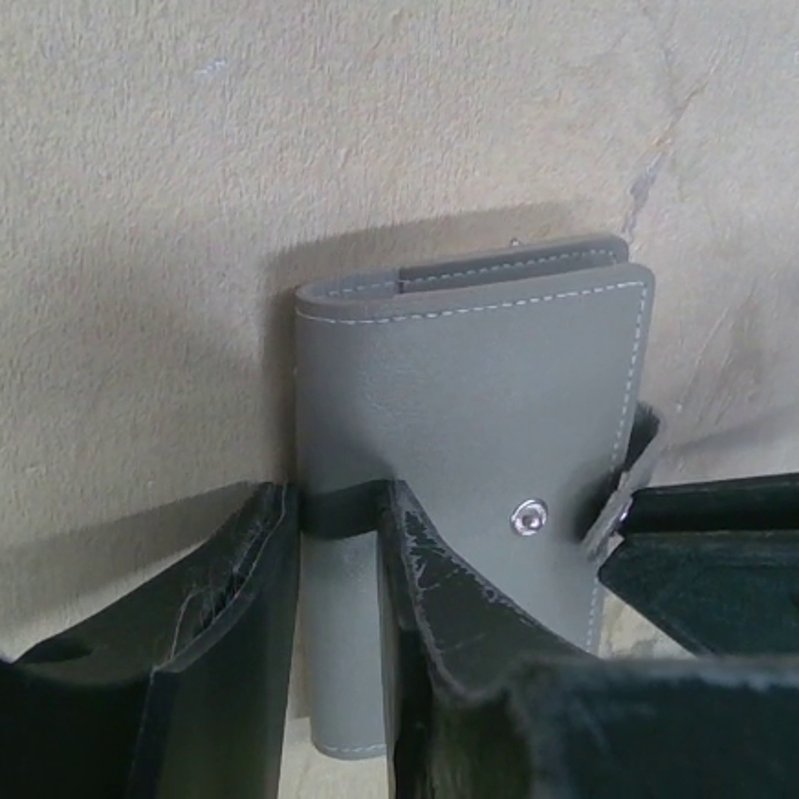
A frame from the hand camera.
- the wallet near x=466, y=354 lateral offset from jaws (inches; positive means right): 0.9
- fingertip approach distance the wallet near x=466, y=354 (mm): 18
